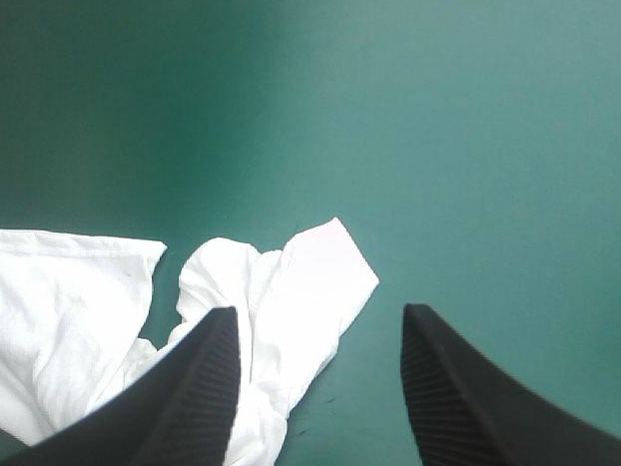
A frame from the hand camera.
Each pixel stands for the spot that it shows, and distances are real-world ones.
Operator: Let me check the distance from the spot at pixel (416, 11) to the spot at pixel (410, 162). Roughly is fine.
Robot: ~21 cm.
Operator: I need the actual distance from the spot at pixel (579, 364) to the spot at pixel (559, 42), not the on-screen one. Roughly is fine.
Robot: ~37 cm.
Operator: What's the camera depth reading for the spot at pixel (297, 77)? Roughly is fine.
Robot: ~54 cm.
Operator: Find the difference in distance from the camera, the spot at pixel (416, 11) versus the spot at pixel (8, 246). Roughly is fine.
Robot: ~14 cm.
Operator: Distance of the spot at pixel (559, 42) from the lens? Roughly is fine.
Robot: ~56 cm.
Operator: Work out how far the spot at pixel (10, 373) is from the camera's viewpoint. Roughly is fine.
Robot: ~40 cm.
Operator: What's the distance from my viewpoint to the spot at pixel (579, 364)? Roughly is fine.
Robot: ~41 cm.
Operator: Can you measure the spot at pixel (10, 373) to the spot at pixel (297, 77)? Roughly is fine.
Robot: ~38 cm.
